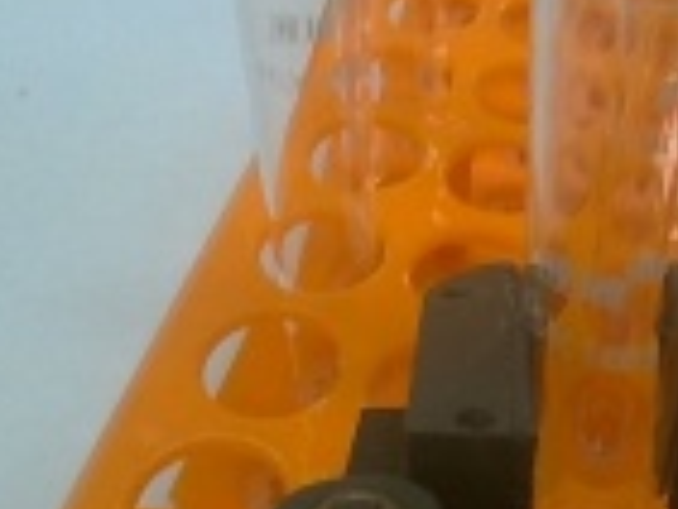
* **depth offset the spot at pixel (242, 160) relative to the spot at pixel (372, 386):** 0.11 m
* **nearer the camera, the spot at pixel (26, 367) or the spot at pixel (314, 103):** the spot at pixel (314, 103)
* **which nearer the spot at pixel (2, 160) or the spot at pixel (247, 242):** the spot at pixel (247, 242)
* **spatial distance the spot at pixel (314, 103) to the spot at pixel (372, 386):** 0.04 m
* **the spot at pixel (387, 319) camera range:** 0.14 m
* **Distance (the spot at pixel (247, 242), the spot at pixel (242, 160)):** 0.09 m
